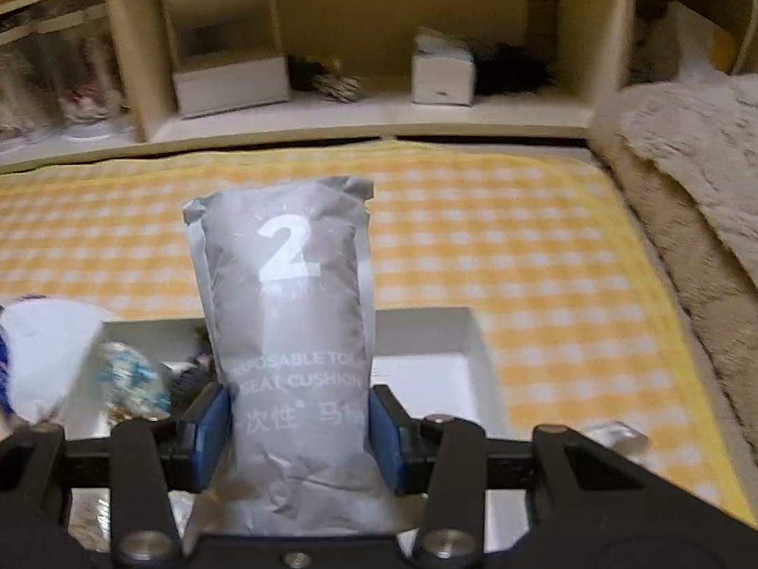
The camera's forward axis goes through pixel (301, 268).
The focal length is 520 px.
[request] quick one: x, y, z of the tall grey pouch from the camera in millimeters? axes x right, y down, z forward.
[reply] [-6, -4, 143]
